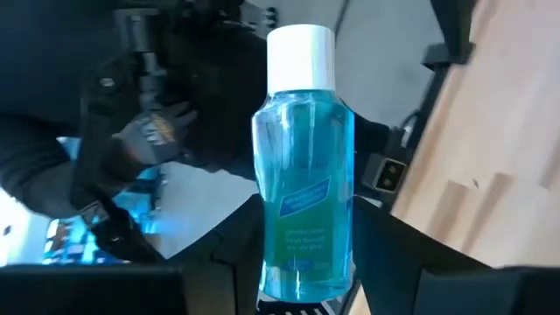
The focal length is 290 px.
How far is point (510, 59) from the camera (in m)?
0.305
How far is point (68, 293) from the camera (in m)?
0.036
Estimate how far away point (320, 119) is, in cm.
8.5
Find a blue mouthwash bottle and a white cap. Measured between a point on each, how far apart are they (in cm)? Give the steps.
Blue mouthwash bottle: pixel (304, 119), depth ≈ 8.5 cm
White cap: pixel (300, 44), depth ≈ 8.4 cm
Difference in the image plane ≈ 2.2 cm
Depth difference = 8.5 - 8.4 = 0.1 cm
Total distance = √(difference in the image plane² + depth difference²) = √(2.2² + 0.1²) = 2.2 cm
